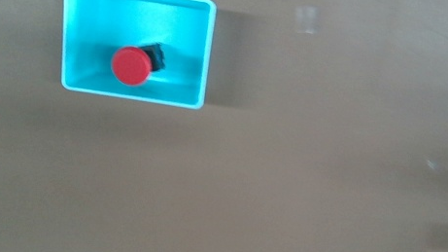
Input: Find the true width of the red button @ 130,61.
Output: 3.9 centimetres.
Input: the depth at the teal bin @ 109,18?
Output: 43.8 centimetres.
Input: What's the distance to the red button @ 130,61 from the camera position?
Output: 37.4 centimetres.
